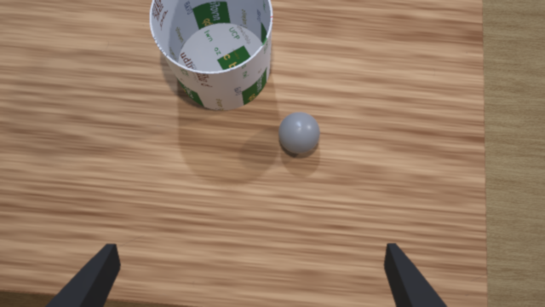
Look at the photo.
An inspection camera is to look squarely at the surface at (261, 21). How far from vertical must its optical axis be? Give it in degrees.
89
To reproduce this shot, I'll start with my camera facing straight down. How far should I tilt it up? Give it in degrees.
12
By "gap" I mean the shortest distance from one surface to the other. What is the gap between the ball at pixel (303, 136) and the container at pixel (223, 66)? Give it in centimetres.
4
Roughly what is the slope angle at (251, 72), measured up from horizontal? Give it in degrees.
89
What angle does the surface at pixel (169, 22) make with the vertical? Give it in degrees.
1
